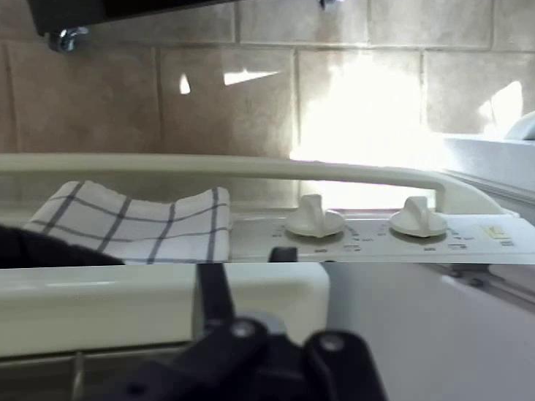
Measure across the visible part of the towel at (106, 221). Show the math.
Physical span ≈ 14.1 cm
Endpoints: (31, 218), (230, 228)
Span in the image = √((230 - 31)² + (228 - 218)²) = 199 px
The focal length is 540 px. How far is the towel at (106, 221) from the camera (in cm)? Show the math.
Depth = focal length × physical span / span in the image = 540 × 14.1 / 199 = 38.3 cm
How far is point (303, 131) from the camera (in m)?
1.27
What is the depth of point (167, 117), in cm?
121.4
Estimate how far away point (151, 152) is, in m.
1.22
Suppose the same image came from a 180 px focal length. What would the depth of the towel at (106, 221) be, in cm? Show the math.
Depth = focal length × physical span / span in the image = 180 × 14.1 / 199 = 12.8 cm
